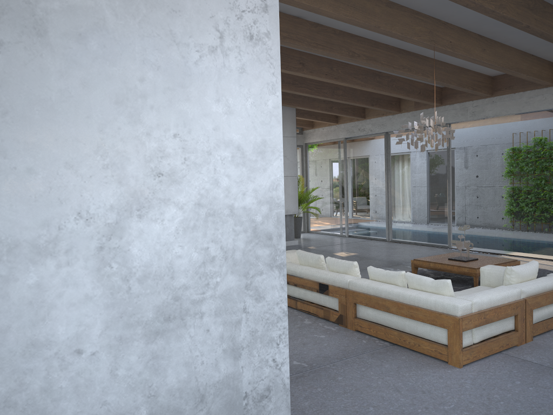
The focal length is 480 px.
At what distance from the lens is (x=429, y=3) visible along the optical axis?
616cm

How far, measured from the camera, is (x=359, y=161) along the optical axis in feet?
42.1

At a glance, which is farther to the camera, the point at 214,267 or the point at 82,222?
the point at 214,267

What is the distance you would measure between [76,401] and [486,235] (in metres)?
13.4

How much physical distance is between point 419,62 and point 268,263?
7.35m

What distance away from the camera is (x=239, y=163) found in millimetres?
1747

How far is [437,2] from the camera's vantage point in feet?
20.1

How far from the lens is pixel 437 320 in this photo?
4.11 meters

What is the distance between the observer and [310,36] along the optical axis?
6.90 metres

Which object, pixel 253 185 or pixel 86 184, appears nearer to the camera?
pixel 86 184

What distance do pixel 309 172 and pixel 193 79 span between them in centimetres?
1300

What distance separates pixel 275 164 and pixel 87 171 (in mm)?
685

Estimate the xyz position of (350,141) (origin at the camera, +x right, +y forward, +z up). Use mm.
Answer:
(2026, 13065, 1805)

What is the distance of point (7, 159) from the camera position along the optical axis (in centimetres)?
134

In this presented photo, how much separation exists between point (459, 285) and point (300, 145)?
332 inches

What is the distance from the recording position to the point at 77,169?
1.44 m

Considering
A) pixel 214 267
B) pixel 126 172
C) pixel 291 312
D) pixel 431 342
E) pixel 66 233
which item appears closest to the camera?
pixel 66 233

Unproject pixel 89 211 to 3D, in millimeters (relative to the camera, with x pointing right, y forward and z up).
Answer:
(-572, 1464, -11)

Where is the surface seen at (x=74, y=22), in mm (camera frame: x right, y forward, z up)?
(-602, 1426, 549)

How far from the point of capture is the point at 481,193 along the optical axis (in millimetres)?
14405

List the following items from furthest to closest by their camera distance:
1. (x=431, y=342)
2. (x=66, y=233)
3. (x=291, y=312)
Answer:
(x=291, y=312) → (x=431, y=342) → (x=66, y=233)

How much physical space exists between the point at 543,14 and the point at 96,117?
6.27 meters

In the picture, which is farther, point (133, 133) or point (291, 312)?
point (291, 312)
